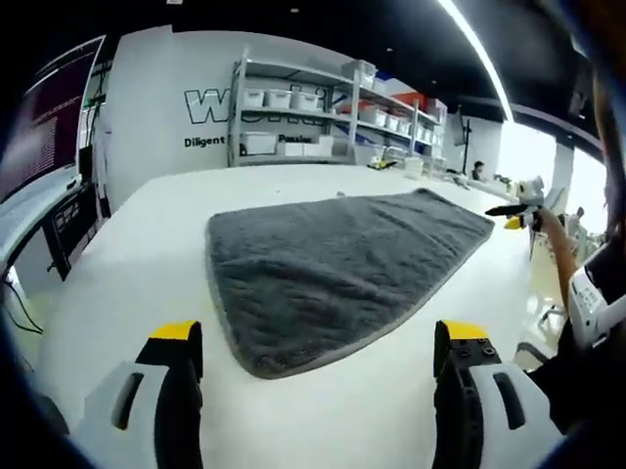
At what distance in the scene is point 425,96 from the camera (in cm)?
381.6

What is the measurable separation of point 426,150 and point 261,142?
3.89 meters

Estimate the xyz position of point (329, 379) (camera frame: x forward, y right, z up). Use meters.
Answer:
(0.121, 0.009, -0.103)

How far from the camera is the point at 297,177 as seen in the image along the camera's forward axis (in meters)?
0.80

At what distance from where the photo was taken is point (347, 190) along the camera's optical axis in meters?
0.66

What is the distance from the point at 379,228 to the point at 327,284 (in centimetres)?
19.7

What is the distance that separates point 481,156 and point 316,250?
6194 mm

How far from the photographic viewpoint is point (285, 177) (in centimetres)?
78.1

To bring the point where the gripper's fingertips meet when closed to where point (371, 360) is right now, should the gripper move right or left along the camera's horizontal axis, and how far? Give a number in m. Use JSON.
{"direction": "right", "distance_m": 0.045}

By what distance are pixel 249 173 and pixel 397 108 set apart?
370.3cm

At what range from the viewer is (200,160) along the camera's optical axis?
7.199 ft

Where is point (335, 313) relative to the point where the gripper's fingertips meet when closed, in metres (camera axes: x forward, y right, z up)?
(0.054, 0.020, -0.021)

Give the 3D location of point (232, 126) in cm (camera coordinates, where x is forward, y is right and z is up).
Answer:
(218.3, -105.2, 134.4)

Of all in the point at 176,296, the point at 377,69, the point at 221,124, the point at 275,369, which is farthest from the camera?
the point at 377,69

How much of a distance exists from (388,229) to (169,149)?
264.0 cm

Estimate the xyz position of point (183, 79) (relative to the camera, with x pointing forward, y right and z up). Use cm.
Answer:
(157.3, -161.0, 186.9)

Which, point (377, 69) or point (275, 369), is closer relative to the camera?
point (275, 369)

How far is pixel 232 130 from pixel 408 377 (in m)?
2.75

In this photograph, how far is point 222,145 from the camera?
89.81 inches

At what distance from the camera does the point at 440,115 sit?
3.72m

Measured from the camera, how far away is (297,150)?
2.37 m

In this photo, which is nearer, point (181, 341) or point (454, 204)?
point (181, 341)

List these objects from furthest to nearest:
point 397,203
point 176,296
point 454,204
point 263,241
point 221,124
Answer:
point 221,124
point 454,204
point 397,203
point 263,241
point 176,296

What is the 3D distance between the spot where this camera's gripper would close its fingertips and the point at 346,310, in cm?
6.9

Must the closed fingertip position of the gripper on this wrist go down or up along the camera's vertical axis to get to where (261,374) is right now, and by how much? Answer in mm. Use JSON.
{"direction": "down", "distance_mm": 48}

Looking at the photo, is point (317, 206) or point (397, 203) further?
point (397, 203)

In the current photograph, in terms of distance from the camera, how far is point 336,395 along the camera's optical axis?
0.11 meters
